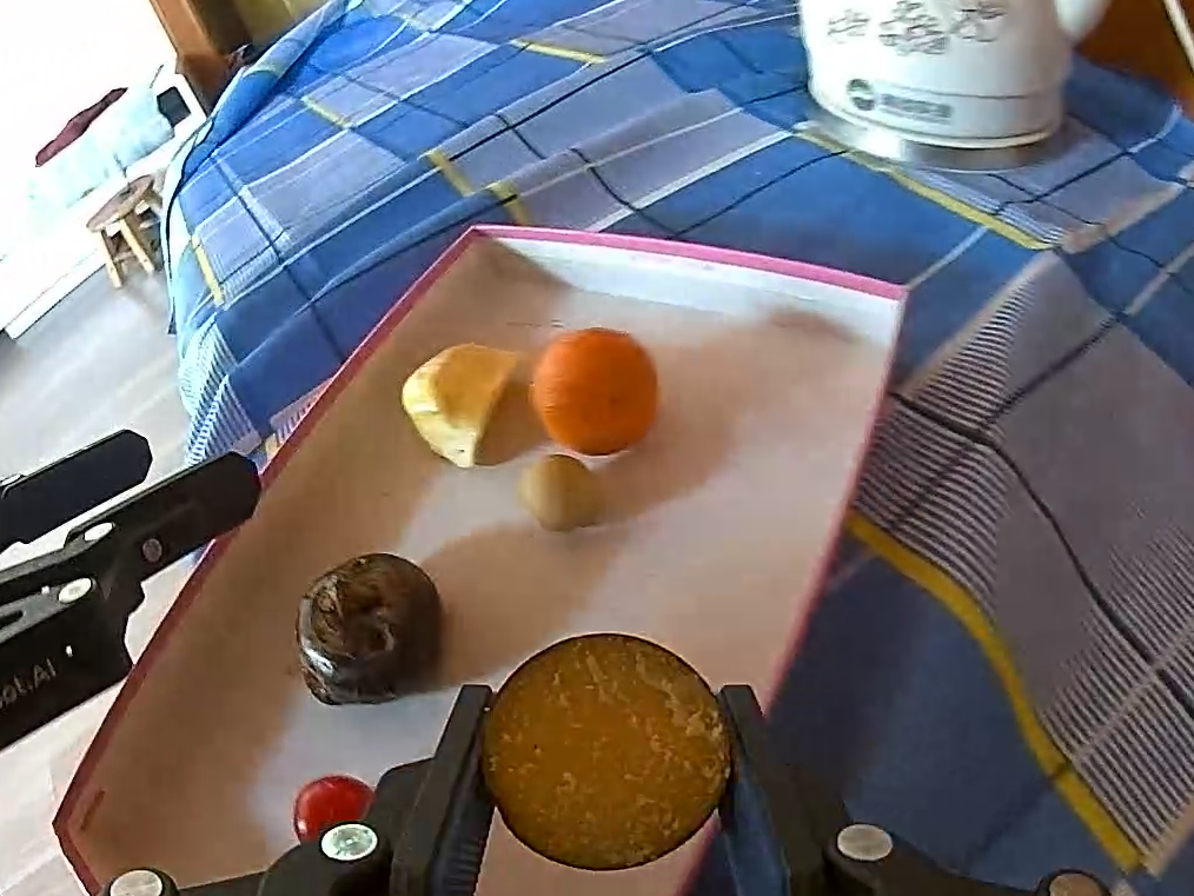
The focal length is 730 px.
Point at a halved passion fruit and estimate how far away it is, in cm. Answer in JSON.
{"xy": [607, 749], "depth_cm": 9.9}
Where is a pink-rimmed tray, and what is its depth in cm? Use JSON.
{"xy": [678, 253], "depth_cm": 25.8}
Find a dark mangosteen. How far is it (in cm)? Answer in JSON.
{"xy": [369, 628], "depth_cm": 19.8}
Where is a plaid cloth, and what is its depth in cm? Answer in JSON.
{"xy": [1149, 572], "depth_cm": 17.9}
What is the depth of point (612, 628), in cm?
20.8
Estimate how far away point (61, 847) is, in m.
0.17
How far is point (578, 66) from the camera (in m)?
0.46
